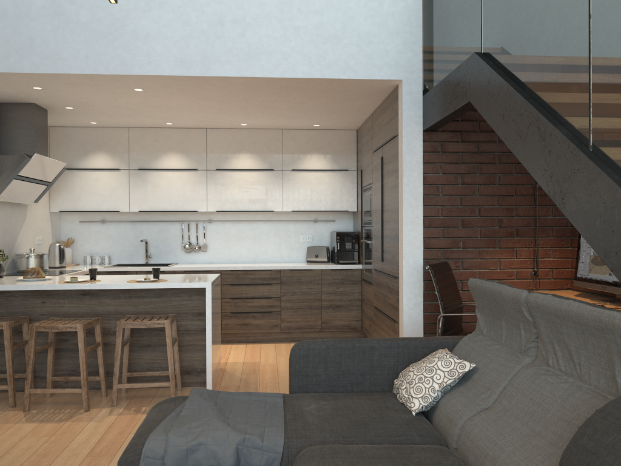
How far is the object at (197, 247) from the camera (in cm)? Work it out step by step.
Edge pixels: (197, 222), (197, 252)
Real size ≈ 34.7 cm
Size in the image = 252 - 222 = 30 px
Focal length ≈ 540 px
Distance = focal length · real size / size in the image = 540 · 34.7 / 30 = 624.6 cm
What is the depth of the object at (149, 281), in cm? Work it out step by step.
Edge pixels: (126, 281), (167, 281)
Real size ≈ 31.2 cm
Size in the image = 167 - 126 = 41 px
Distance = focal length · real size / size in the image = 540 · 31.2 / 41 = 410.9 cm
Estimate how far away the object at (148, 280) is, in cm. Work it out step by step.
Edge pixels: (134, 280), (159, 281)
Real size ≈ 18.9 cm
Size in the image = √((159 - 134)² + (281 - 280)²) = 25 px
Distance = focal length · real size / size in the image = 540 · 18.9 / 25 = 408.2 cm
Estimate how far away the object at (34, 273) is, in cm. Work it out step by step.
Edge pixels: (23, 276), (45, 275)
Real size ≈ 18.0 cm
Size in the image = √((45 - 23)² + (276 - 275)²) = 22 px
Distance = focal length · real size / size in the image = 540 · 18.0 / 22 = 441.8 cm
